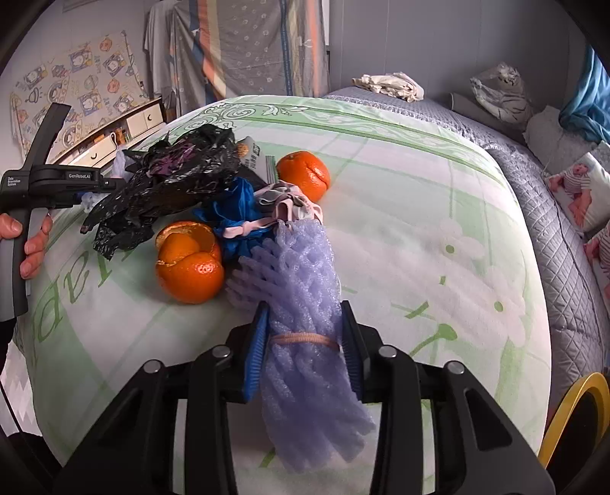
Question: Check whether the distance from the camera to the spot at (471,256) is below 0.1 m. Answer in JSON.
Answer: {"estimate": false}

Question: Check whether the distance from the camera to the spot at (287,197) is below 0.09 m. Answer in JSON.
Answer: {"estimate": false}

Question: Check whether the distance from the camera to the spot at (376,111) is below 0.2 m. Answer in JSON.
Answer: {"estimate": false}

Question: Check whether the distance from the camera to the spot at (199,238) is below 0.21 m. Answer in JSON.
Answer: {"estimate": true}

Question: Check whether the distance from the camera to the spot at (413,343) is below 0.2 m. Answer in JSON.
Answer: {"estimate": true}

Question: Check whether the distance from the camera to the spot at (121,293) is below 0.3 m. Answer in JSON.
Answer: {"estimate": true}

